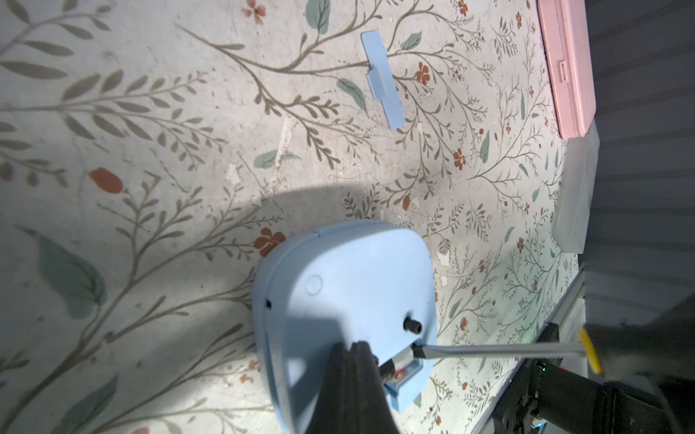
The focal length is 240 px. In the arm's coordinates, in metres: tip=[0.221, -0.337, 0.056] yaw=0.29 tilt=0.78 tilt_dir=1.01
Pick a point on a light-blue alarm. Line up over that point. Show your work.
Light-blue alarm: pixel (346, 286)
Going straight down, the gripper lands at: (299, 320)
Offset right in the picture ~ -0.002 m
Offset up in the picture ~ 0.026 m
Picture right, in the arm's axes = (cos(yaw), sin(yaw)) = (cos(0.29), sin(0.29)) = (0.958, 0.286)
Picture up, in the arm's axes = (-sin(yaw), cos(yaw)) = (-0.286, 0.958)
Move = offset right * picture right + offset up * picture up = -0.002 * (0.958, 0.286) + 0.026 * (-0.286, 0.958) = (-0.009, 0.024) m
New position = tip + move = (0.221, -0.337) + (-0.009, 0.024) = (0.212, -0.313) m
Distance to move = sqrt((-0.009)**2 + 0.024**2) = 0.026 m
Lined up before the move (within 0.02 m)? 0.026 >= 0.02, so no
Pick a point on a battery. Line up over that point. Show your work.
Battery: pixel (399, 364)
Going straight down, the gripper lands at: (299, 320)
Offset right in the picture ~ 0.030 m
Offset up in the picture ~ -0.013 m
Picture right, in the arm's axes = (cos(yaw), sin(yaw)) = (cos(0.29), sin(0.29)) = (0.958, 0.286)
Picture up, in the arm's axes = (-sin(yaw), cos(yaw)) = (-0.286, 0.958)
Move = offset right * picture right + offset up * picture up = 0.030 * (0.958, 0.286) + (-0.013) * (-0.286, 0.958) = (0.032, -0.004) m
New position = tip + move = (0.221, -0.337) + (0.032, -0.004) = (0.253, -0.341) m
Distance to move = sqrt(0.032**2 + (-0.004)**2) = 0.032 m
Lined up before the move (within 0.02 m)? 0.032 >= 0.02, so no
